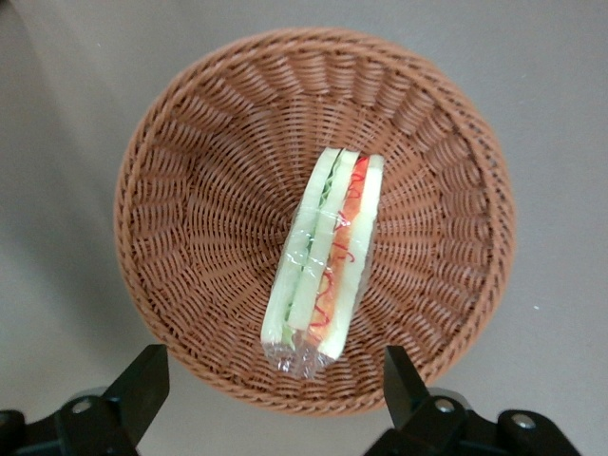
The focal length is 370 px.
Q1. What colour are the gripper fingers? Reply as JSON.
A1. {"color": "black"}

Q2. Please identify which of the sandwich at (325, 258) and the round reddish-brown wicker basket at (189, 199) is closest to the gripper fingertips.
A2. The sandwich.

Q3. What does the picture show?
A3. A wrapped sandwich lies in a round wicker basket on a grey surface, with two black gripper fingers at the bottom edge.

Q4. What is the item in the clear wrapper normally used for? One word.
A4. Eating

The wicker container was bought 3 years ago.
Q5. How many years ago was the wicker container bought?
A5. It was bought 3 years ago.

